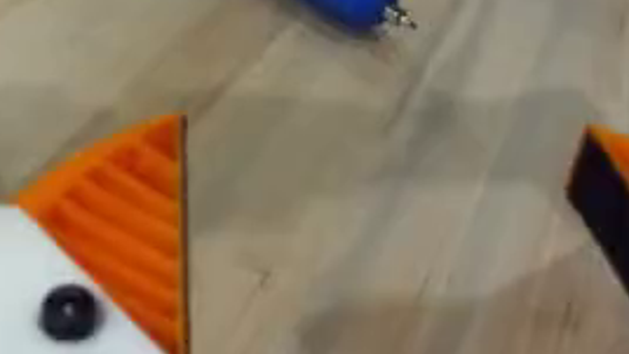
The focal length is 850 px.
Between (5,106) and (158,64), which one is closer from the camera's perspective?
(5,106)

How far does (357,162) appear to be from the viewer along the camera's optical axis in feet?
1.501

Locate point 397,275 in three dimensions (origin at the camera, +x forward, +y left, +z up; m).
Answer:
(0.405, -0.036, -0.044)

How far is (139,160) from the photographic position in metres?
0.172

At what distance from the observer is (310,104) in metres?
0.486

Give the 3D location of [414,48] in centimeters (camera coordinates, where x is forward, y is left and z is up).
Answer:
(56.3, -6.3, 8.4)

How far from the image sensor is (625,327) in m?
0.420

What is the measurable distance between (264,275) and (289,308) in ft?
0.064

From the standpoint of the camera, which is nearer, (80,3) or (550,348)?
(550,348)

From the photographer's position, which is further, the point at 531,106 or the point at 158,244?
the point at 531,106

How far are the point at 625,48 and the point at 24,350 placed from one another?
1.917 feet

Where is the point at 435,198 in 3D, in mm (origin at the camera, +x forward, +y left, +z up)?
(452, -60, -10)

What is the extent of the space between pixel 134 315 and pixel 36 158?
10.95 inches

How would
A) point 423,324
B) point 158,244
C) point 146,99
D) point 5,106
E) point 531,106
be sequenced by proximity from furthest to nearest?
point 531,106
point 146,99
point 5,106
point 423,324
point 158,244

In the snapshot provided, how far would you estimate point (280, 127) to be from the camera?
0.462m

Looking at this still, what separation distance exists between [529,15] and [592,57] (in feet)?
0.182

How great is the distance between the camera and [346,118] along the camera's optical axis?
48.6 cm

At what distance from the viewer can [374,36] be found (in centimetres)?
56.1

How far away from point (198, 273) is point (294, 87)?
6.24 inches

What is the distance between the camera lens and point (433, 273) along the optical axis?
412mm

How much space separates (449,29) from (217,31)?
16.8 centimetres

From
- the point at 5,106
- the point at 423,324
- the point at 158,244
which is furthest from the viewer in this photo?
the point at 5,106

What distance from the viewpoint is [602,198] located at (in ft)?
0.613
